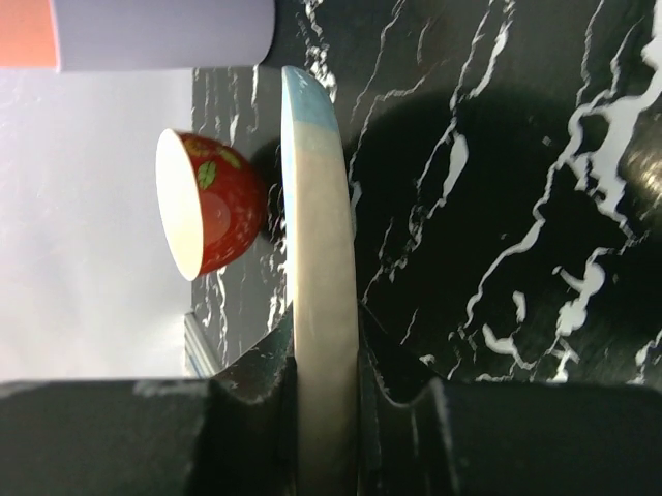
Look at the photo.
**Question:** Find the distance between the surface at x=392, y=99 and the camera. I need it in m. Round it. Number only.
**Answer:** 0.20

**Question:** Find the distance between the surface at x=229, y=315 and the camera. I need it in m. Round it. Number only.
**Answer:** 0.45

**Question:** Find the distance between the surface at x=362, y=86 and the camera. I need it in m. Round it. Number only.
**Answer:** 0.21

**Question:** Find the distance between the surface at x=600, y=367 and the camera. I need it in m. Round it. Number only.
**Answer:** 0.14

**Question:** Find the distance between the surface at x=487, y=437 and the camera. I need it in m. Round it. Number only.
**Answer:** 0.03

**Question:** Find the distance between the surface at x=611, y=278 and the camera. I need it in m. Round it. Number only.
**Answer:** 0.13

